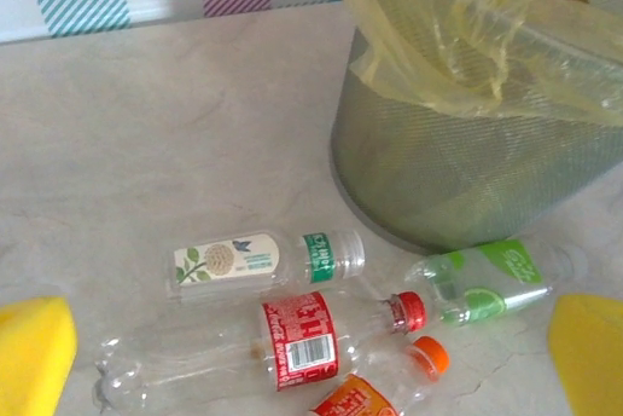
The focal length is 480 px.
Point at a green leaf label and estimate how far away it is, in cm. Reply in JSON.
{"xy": [320, 252], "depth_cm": 38.1}
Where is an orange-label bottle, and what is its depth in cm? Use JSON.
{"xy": [355, 406], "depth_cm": 31.8}
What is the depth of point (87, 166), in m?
0.44
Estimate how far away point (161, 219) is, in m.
0.43
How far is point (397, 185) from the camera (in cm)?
37.5
